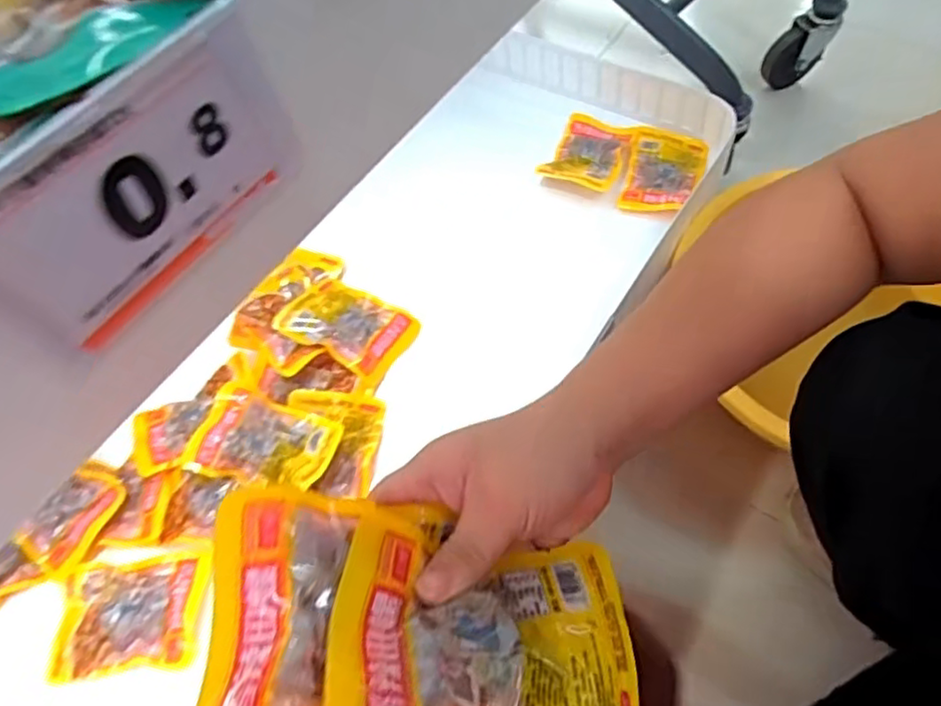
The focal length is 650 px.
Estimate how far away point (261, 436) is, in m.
0.549
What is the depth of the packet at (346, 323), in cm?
63.4
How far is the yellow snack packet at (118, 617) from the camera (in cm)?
50.9
